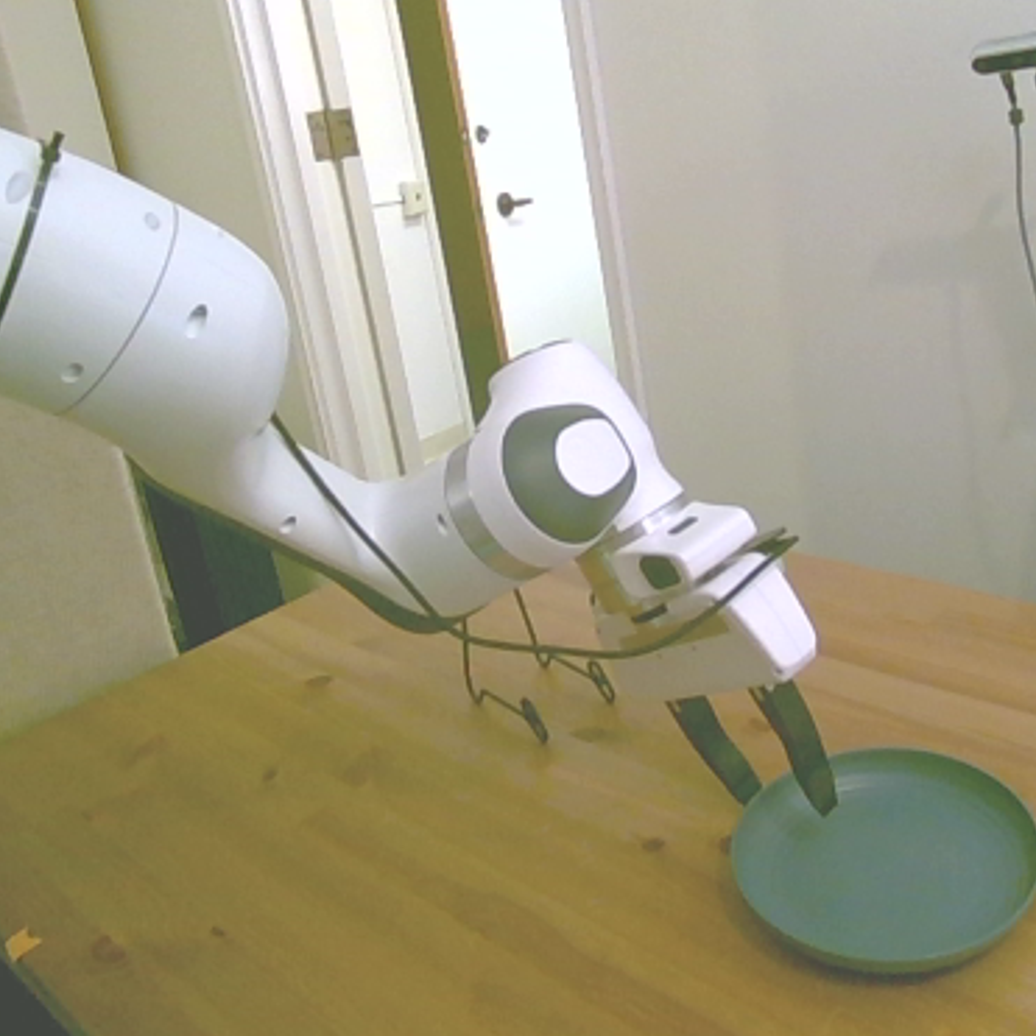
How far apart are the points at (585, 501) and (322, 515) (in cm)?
15.1
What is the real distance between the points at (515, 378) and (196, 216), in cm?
24.2
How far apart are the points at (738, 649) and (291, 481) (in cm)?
28.3
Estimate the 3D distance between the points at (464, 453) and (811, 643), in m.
0.237
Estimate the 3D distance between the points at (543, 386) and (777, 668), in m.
0.223
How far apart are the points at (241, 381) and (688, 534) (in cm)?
29.3
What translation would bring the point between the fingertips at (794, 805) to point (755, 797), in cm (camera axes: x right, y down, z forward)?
-2.4, 0.7, 3.2
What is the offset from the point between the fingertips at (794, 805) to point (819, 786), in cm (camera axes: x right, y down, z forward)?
1.1, -3.0, -4.4
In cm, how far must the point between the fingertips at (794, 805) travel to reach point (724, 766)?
5.6
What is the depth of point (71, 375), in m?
0.457
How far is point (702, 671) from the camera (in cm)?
71.9
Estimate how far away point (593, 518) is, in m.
0.634
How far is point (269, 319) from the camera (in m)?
0.507
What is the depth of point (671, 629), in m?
0.732
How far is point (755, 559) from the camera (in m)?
0.678
